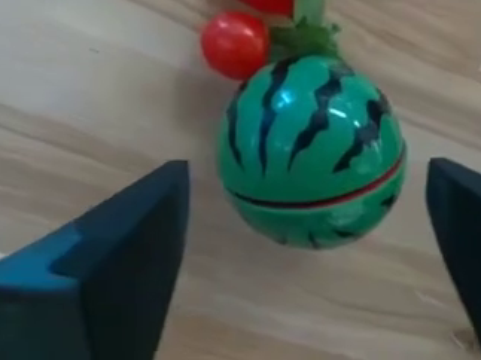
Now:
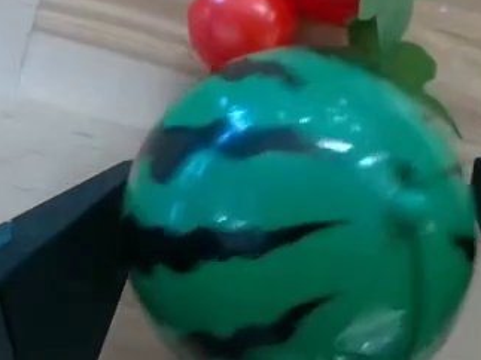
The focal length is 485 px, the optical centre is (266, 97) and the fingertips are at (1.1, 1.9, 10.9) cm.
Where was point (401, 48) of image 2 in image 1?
[320, 30]
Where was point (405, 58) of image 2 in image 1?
[321, 35]
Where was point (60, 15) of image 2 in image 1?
out of view
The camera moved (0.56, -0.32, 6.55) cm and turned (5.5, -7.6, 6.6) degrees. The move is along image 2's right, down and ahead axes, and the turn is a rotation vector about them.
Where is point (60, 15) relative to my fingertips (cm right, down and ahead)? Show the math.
In image 1: out of view, so can't triangulate
Depth by eye ≈ 12.5 cm
Right of the camera = (x - centre x) * depth / focal length = (60 - 266) * 12.5 / 485 = -5.3 cm
Down from the camera = (y - centre y) * depth / focal length = (15 - 97) * 12.5 / 485 = -2.1 cm
Offset = (right, down, depth) - fingertips = (-5.3, -2.1, 12.5) - (1.1, 1.9, 10.9) = (-6.4, -4.0, 1.6) cm
Between the fingers? no
